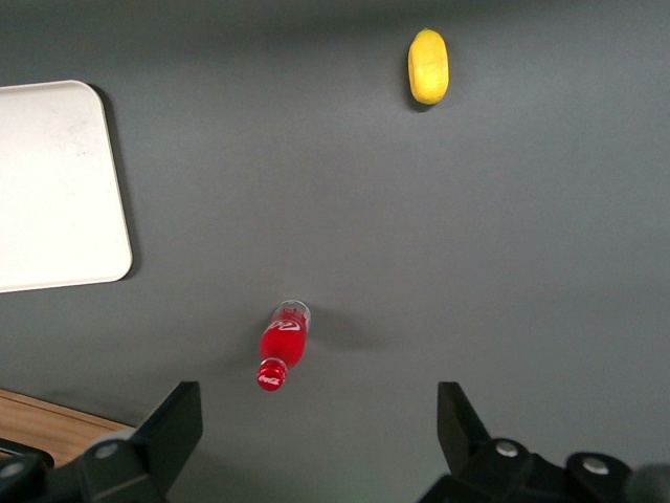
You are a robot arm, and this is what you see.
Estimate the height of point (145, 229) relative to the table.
0.000 m
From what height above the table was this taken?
0.565 m
